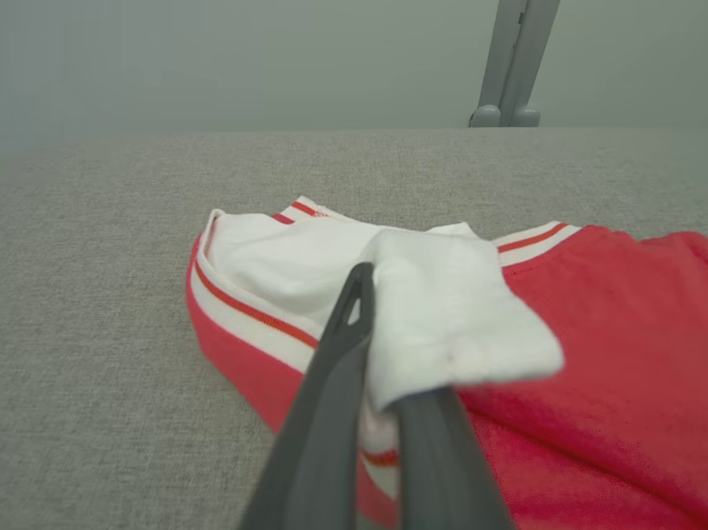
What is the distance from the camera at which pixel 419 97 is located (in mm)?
545

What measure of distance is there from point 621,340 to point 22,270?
0.911ft

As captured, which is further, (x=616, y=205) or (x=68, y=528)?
(x=616, y=205)

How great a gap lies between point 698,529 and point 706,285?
0.325 ft

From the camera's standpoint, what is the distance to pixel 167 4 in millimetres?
454

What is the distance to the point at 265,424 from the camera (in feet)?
0.465

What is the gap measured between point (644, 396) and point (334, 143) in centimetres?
22.6

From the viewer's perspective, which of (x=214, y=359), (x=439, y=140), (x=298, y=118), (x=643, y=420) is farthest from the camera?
(x=298, y=118)

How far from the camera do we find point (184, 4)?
45.5cm

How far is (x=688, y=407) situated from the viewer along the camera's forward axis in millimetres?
116

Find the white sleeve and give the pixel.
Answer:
[443,316]

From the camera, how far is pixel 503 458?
0.121 m

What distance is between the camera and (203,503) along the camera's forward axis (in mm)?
126

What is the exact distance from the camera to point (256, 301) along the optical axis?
15.0cm

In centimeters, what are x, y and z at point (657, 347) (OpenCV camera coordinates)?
(11.0, 3.0, 13.5)

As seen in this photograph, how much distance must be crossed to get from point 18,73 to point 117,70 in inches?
5.45

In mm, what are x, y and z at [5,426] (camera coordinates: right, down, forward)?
(-133, 62, 146)

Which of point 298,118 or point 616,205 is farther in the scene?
point 298,118
